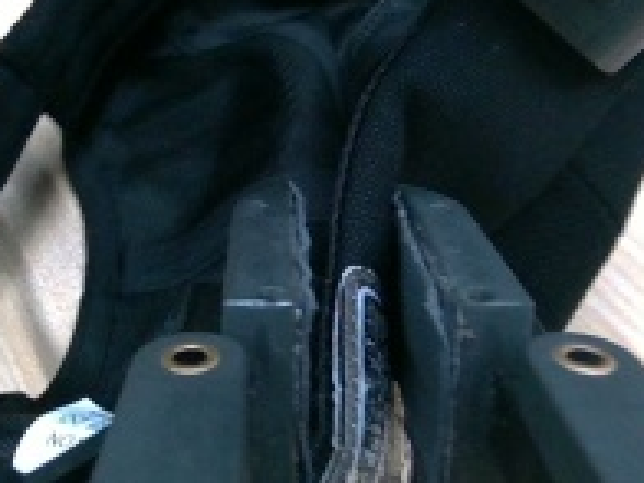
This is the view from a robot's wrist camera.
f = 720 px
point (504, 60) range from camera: 4.2 inches
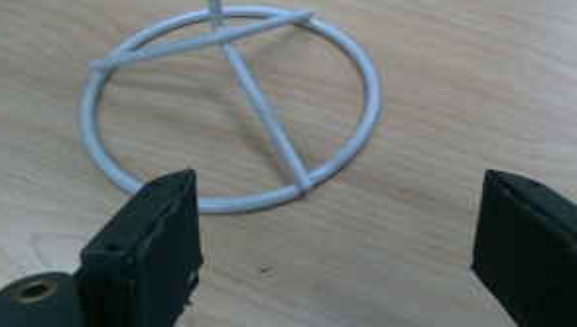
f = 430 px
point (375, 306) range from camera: 5.4 inches
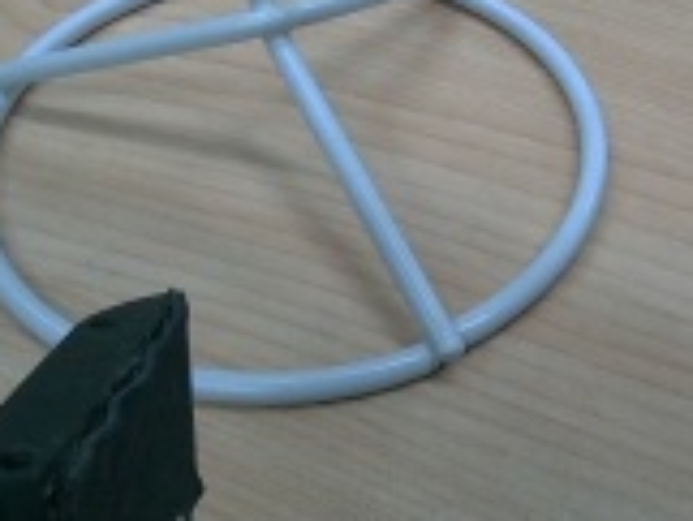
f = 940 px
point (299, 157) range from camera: 8.0 inches
